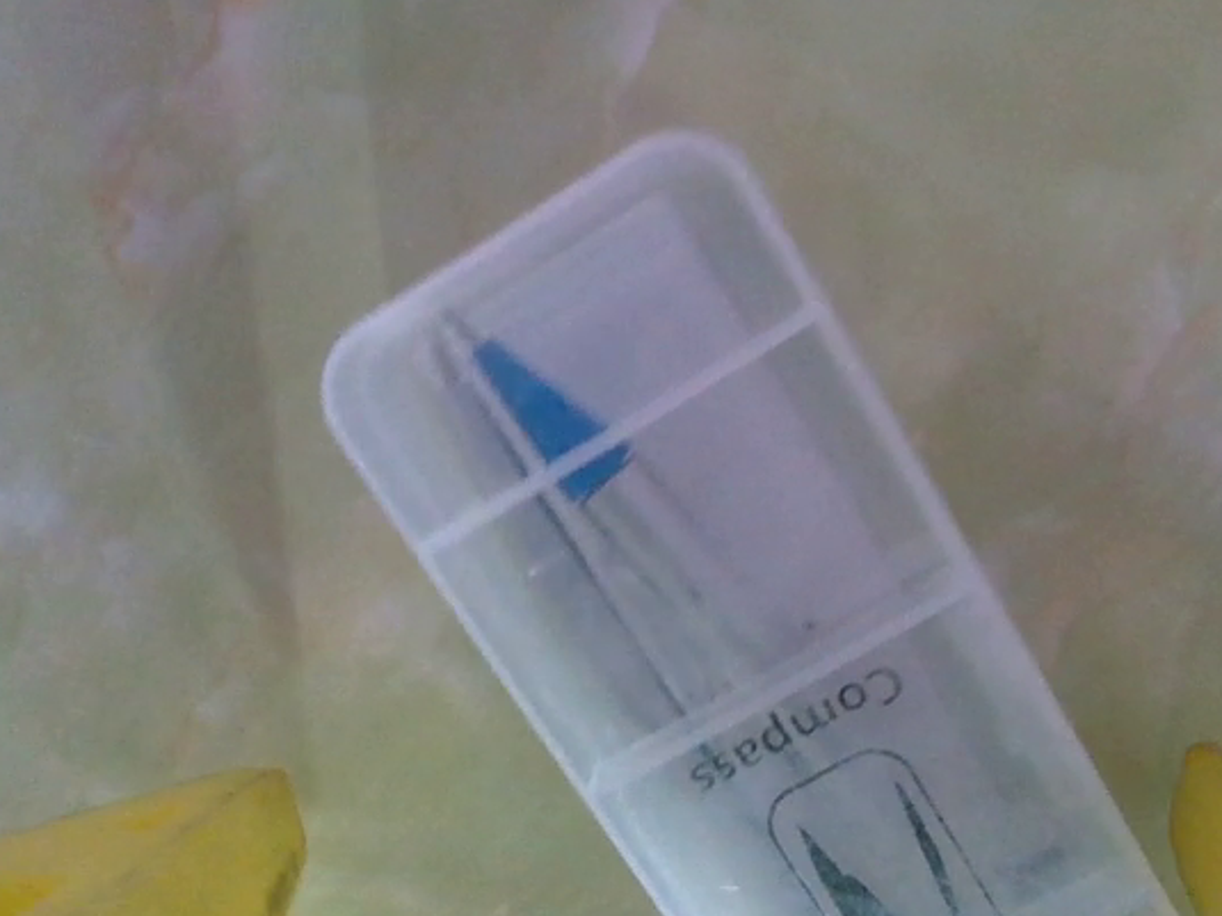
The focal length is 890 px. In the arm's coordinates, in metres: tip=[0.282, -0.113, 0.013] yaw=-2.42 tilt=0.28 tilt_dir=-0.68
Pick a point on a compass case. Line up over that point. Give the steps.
Compass case: at (711, 590)
Where the gripper would land: (734, 780)
Gap right in the picture ≈ -0.001 m
Gap up in the picture ≈ 0.021 m
Picture right, in the arm's axes = (cos(yaw), sin(yaw)) = (cos(-2.42), sin(-2.42)) = (-0.751, -0.661)
Picture up, in the arm's axes = (-sin(yaw), cos(yaw)) = (0.661, -0.751)
Move = gap right · picture right + gap up · picture up = -0.001 · (-0.751, -0.661) + 0.021 · (0.661, -0.751) = (0.015, -0.015) m
New position = tip + move = (0.282, -0.113) + (0.015, -0.015) = (0.297, -0.128) m
Length of the move = √(0.015² + (-0.015)²) = 0.021 m
Lined up already (within 0.02 m)? 0.021 ≥ 0.02, so no
